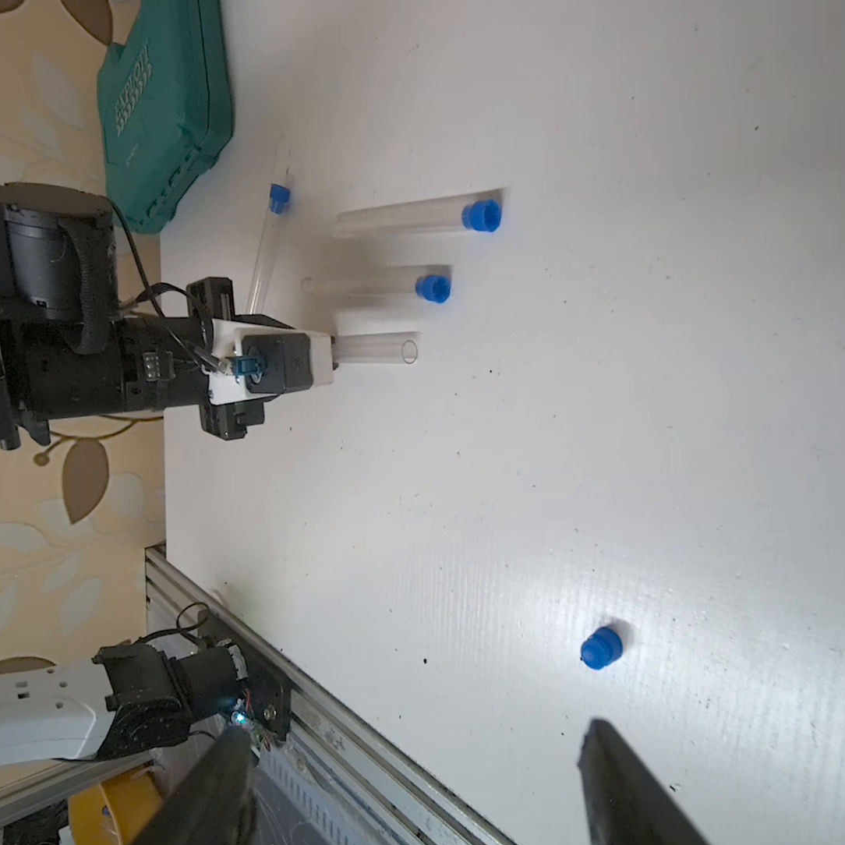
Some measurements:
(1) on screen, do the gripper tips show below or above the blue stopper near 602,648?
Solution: Below.
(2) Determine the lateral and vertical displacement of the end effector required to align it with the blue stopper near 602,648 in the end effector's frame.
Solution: Right: 10 cm; down: 11 cm.
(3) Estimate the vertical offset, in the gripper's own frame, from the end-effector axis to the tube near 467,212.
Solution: Up: 7 cm.
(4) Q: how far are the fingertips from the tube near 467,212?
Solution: 28 cm.
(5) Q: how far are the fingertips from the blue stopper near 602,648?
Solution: 20 cm.
